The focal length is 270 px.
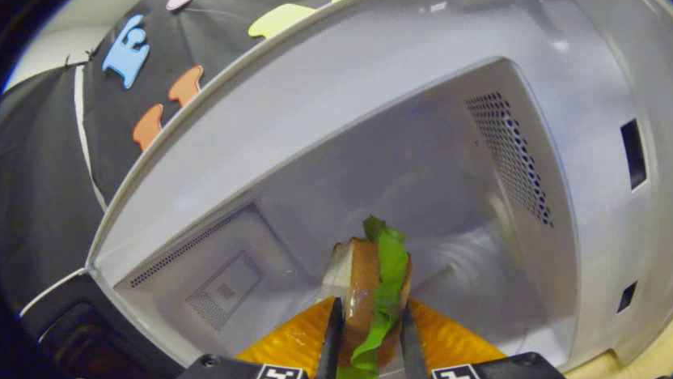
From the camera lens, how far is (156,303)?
0.178 meters

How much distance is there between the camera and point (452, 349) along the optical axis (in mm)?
78

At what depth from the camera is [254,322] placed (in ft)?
0.889

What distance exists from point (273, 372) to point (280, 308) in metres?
0.298

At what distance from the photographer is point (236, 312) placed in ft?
0.855

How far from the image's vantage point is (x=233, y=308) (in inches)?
10.32

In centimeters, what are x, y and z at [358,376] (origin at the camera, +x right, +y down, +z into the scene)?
(0.9, 12.1, 11.0)

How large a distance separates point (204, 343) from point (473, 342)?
0.251 metres

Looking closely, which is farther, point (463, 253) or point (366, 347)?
point (463, 253)

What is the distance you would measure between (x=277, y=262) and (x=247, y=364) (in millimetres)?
341

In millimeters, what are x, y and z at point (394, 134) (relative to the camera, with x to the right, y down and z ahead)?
(66, -74, 291)

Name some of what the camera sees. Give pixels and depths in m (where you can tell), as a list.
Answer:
- open microwave [457, 103]
- sandwich [372, 301]: 0.124 m

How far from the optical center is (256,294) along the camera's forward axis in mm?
317

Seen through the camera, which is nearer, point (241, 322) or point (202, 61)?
point (241, 322)

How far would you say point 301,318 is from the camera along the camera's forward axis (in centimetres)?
11.5

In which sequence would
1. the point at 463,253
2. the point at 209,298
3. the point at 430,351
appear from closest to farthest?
the point at 430,351
the point at 209,298
the point at 463,253

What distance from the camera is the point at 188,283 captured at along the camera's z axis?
22.7 cm

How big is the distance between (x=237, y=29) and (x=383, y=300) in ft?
2.182
